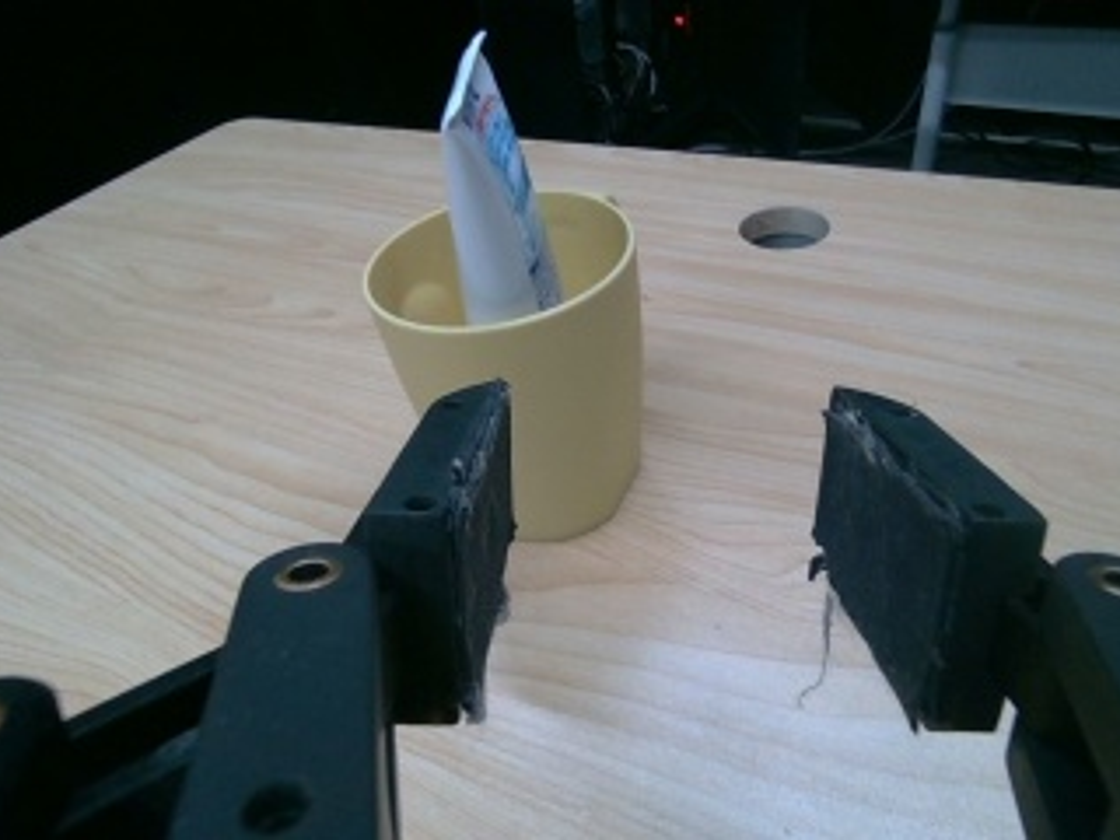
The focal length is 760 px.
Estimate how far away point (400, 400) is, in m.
0.353
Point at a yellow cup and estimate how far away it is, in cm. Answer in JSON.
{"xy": [561, 355], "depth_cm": 21.8}
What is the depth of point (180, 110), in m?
1.144
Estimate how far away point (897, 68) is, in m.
1.840
